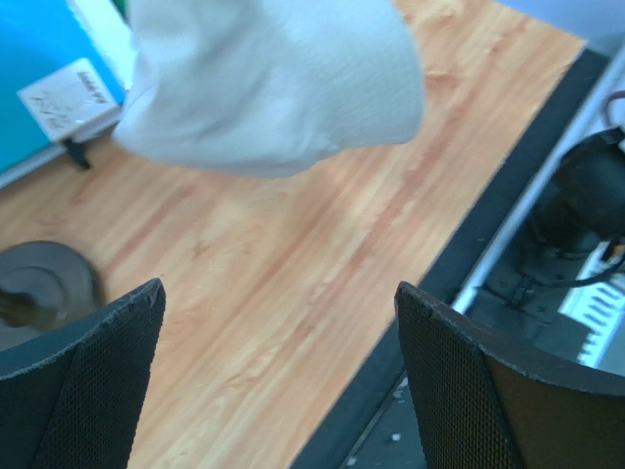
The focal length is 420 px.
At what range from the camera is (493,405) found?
8.4cm

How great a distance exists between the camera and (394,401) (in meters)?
0.39

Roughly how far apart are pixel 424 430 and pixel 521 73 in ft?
1.76

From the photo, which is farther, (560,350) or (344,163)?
(344,163)

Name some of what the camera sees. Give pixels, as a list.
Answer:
- beige hat (278, 88)

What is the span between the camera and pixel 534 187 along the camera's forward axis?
471 mm

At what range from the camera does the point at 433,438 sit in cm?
11.5

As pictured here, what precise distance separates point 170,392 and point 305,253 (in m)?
0.19

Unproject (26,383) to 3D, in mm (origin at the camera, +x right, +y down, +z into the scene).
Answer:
(-48, 25, 67)

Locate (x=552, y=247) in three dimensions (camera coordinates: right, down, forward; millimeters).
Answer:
(236, 13, 435)

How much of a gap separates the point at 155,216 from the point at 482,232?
354 mm

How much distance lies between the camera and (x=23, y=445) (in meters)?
0.07

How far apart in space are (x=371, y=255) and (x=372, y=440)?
6.90 inches

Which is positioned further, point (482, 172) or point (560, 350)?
point (482, 172)

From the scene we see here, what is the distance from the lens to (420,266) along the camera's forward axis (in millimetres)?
442

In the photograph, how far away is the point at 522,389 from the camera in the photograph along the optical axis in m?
0.07

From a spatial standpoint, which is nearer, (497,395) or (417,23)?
(497,395)

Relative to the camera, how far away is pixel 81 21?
43.7 centimetres
